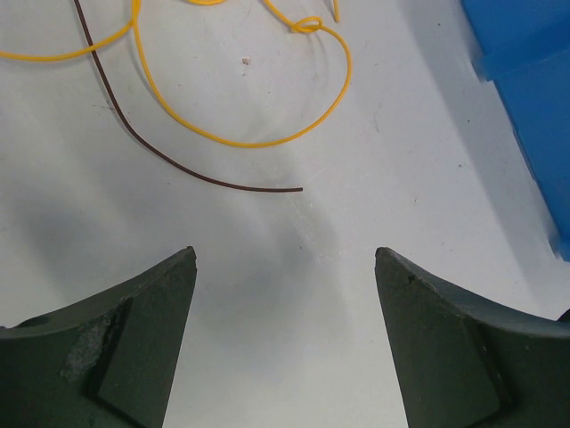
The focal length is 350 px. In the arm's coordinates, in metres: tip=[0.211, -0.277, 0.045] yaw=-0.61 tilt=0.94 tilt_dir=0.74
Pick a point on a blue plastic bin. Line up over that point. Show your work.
Blue plastic bin: pixel (523, 35)
Going straight down, the gripper lands at: (265, 252)
Gap right in the image ≈ 0.141 m
Gap up in the image ≈ 0.119 m
Image right, in the arm's axes = (cos(yaw), sin(yaw)) = (cos(-0.61), sin(-0.61)) = (0.820, -0.573)
Image up, in the arm's axes = (-sin(yaw), cos(yaw)) = (0.573, 0.820)
Move = gap right × image right + gap up × image up = 0.141 × (0.820, -0.573) + 0.119 × (0.573, 0.820) = (0.184, 0.017) m
New position = tip + move = (0.211, -0.277) + (0.184, 0.017) = (0.395, -0.260) m
Length of the move = √(0.184² + 0.017²) = 0.185 m
Lined up before the move (within 0.02 m)? 0.185 ≥ 0.02, so no
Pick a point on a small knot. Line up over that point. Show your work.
Small knot: pixel (309, 24)
Going straight down, the gripper lands at: (265, 252)
Gap right in the image ≈ 0.024 m
Gap up in the image ≈ 0.123 m
Image right, in the arm's axes = (cos(yaw), sin(yaw)) = (cos(-0.61), sin(-0.61)) = (0.820, -0.573)
Image up, in the arm's axes = (-sin(yaw), cos(yaw)) = (0.573, 0.820)
Move = gap right × image right + gap up × image up = 0.024 × (0.820, -0.573) + 0.123 × (0.573, 0.820) = (0.090, 0.087) m
New position = tip + move = (0.211, -0.277) + (0.090, 0.087) = (0.301, -0.190) m
Length of the move = √(0.090² + 0.087²) = 0.125 m
Lined up before the move (within 0.02 m)? 0.125 ≥ 0.02, so no
